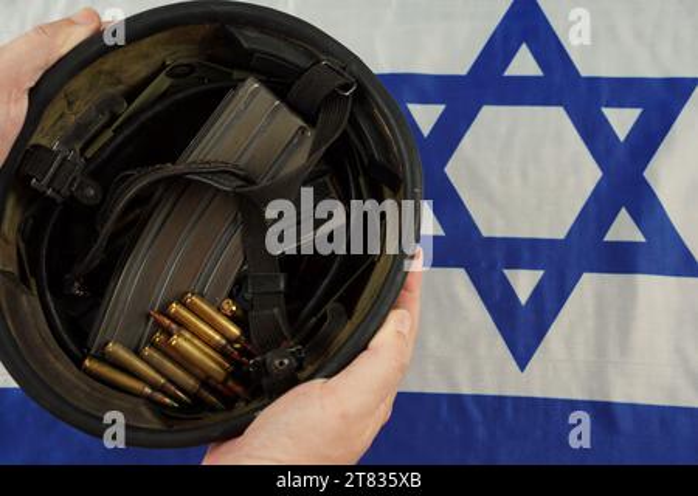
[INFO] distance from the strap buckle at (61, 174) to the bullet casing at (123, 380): 0.12 meters
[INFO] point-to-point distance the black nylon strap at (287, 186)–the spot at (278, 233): 0.04 meters
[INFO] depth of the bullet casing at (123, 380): 0.68 meters
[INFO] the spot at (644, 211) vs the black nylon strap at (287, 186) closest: The black nylon strap at (287, 186)
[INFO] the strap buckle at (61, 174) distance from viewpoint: 0.67 meters
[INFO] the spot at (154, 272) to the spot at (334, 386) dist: 0.14 meters
